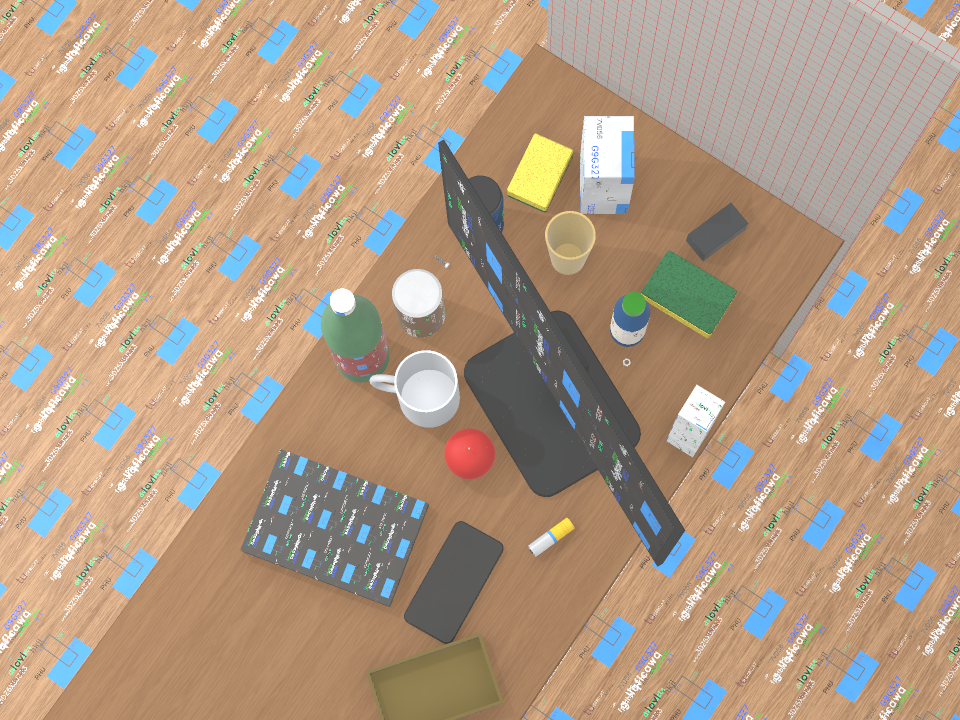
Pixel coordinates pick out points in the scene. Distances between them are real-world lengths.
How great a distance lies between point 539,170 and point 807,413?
104.5cm

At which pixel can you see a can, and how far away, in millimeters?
(419,303), 2450 millimeters

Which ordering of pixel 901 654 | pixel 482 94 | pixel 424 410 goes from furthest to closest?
pixel 482 94 > pixel 901 654 > pixel 424 410

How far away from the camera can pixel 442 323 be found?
2.557m

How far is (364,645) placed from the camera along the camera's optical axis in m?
2.475

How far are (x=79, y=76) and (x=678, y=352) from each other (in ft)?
5.126

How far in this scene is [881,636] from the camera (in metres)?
3.330

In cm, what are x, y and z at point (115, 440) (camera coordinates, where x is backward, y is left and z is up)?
(-343.4, 66.9, -14.8)

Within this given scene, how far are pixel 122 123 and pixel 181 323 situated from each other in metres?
0.413

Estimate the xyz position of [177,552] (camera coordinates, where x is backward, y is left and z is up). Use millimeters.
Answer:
(-2507, 405, -258)

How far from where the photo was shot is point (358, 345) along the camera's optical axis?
2363 mm

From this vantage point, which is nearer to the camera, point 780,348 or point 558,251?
point 558,251

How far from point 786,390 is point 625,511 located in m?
1.108

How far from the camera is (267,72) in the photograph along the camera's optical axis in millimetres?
3586

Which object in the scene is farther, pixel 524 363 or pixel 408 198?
pixel 408 198

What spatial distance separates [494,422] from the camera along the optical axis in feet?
8.293

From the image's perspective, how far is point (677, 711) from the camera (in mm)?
3308

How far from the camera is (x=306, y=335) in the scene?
347.1 centimetres
